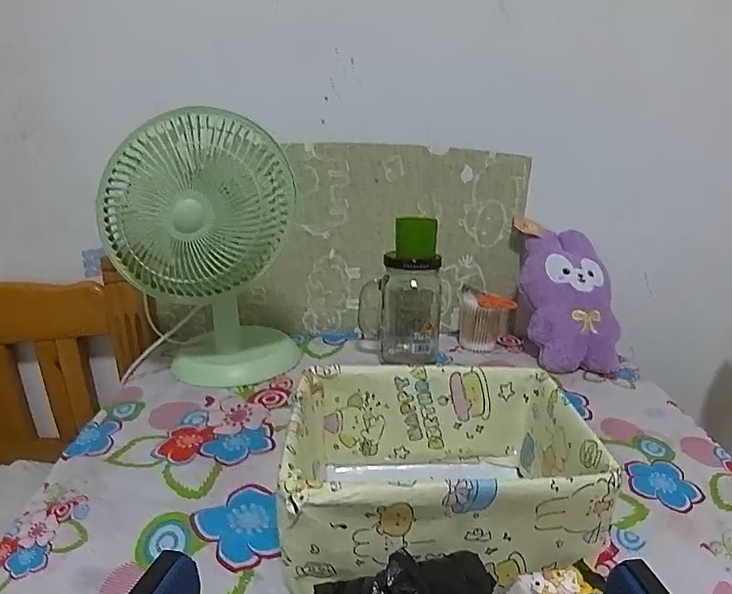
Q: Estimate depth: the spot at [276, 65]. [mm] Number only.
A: 652
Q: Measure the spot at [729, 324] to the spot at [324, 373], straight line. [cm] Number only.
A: 81.8
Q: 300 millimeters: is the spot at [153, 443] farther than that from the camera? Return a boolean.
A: True
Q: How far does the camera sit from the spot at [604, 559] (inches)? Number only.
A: 11.5
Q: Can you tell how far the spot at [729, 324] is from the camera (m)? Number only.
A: 0.769
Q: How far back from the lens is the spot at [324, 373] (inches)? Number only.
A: 14.7
